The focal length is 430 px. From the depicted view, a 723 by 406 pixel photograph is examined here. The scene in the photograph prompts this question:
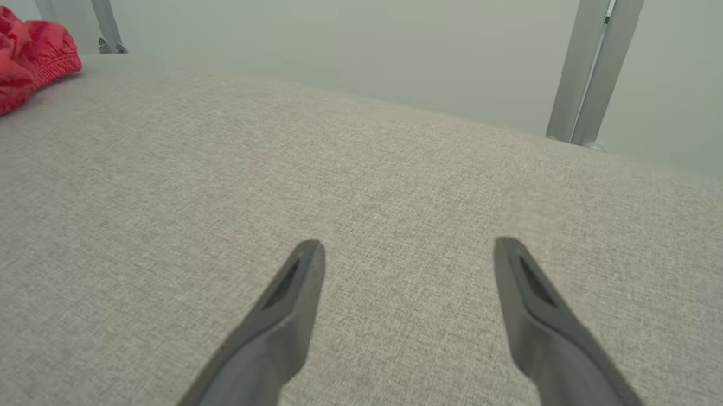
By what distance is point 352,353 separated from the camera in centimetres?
16.7

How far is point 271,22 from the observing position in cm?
73.1

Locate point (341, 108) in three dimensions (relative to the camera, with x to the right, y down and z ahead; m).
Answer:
(-0.017, -0.078, 0.358)

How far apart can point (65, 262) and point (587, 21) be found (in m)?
0.572

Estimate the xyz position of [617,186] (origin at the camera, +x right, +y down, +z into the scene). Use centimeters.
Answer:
(16.6, -1.1, 26.5)

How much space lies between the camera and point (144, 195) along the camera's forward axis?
0.843 ft

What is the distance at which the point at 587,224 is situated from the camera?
229mm

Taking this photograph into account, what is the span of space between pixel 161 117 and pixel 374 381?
0.284m

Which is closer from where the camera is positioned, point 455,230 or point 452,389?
point 452,389

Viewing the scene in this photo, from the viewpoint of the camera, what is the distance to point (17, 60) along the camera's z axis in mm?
388

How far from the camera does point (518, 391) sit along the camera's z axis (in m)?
0.150

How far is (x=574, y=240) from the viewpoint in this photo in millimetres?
218

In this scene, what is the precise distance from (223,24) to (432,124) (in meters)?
0.599

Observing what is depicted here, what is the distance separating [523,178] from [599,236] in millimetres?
64

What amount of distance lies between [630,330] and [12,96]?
45.7cm

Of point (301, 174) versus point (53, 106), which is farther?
point (53, 106)

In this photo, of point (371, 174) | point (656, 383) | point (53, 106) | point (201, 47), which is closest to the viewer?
point (656, 383)

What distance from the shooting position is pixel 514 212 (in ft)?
0.779

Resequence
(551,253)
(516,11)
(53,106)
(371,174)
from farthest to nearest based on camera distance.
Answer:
(516,11), (53,106), (371,174), (551,253)

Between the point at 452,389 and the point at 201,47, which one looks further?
the point at 201,47

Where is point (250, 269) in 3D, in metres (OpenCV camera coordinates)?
(-0.052, 0.032, 0.205)

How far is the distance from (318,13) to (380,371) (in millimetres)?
637

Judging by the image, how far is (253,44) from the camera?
772 millimetres
